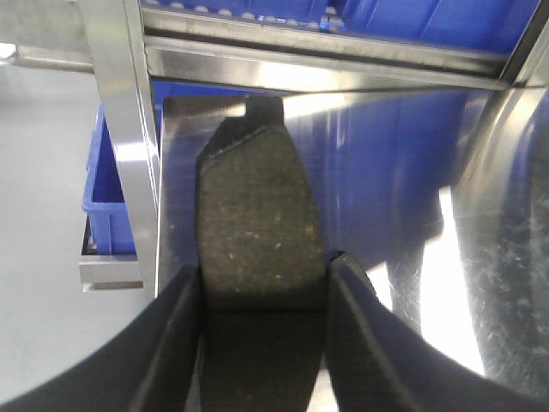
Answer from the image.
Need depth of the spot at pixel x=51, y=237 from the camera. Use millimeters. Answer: 1442 mm
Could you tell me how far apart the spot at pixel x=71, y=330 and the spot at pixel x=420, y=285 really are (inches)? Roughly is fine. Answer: 44 in
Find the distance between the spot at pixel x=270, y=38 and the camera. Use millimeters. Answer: 599 mm
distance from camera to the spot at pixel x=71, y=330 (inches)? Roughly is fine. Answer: 48 in
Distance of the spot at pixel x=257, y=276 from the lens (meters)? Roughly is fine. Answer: 0.11 m
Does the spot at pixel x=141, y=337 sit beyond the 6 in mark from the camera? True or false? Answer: false
